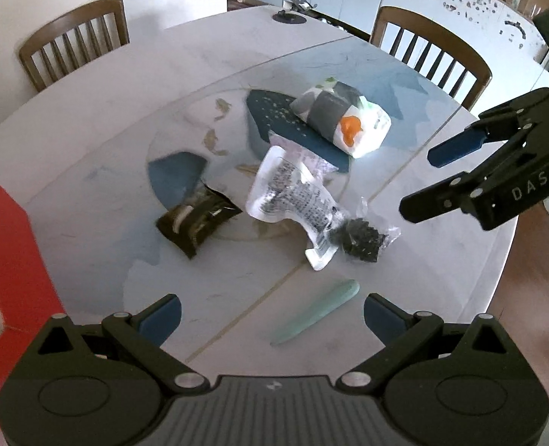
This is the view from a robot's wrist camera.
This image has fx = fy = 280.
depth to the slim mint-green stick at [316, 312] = 23.7 cm
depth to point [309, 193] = 24.7 cm
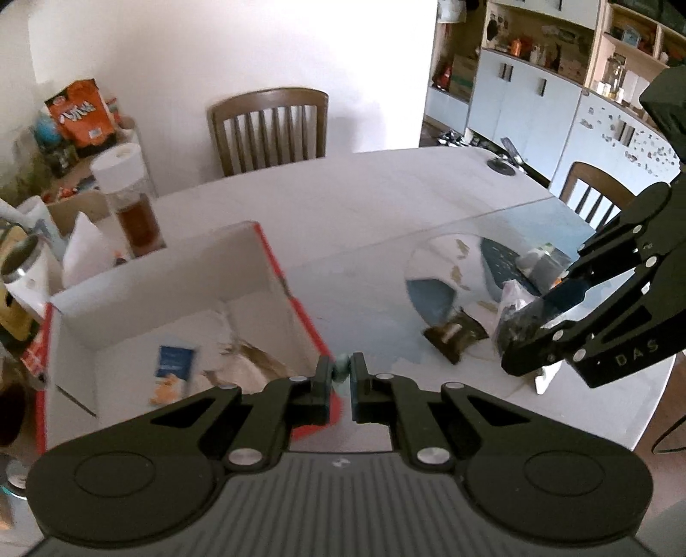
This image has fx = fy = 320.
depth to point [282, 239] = 47.9 cm
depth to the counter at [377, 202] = 56.7 cm
